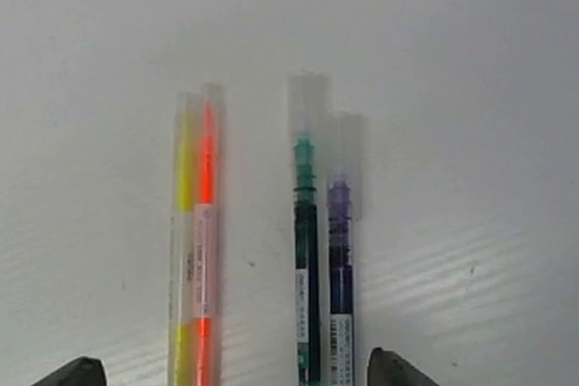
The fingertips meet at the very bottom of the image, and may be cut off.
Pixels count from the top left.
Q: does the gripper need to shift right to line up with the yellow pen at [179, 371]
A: no
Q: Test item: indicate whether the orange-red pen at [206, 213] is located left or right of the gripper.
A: left
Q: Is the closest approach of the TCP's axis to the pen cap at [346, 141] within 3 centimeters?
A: no
